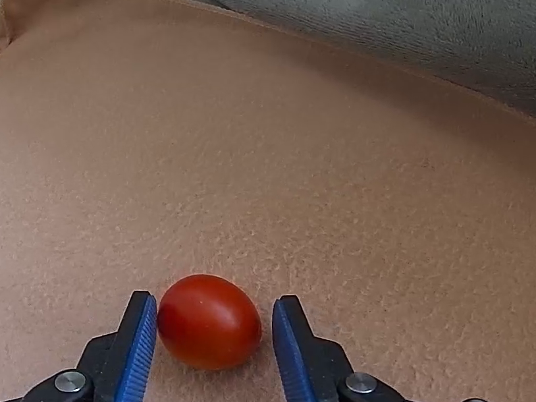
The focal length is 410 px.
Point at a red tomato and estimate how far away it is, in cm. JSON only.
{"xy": [209, 322], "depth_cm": 11.4}
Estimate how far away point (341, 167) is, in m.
0.157
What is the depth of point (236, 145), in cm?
17.5
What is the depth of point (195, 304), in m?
0.117
